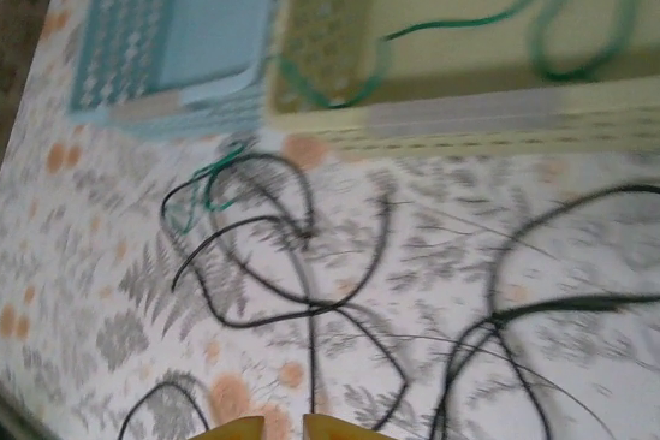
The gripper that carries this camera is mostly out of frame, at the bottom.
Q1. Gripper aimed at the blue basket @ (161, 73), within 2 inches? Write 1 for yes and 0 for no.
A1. 0

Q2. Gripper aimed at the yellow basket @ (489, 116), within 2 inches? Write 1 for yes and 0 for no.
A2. 0

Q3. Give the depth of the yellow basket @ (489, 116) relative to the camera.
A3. The yellow basket @ (489, 116) sits about 7.1 inches away.

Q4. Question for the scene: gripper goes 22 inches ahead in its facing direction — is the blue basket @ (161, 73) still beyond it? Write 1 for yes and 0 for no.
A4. 0

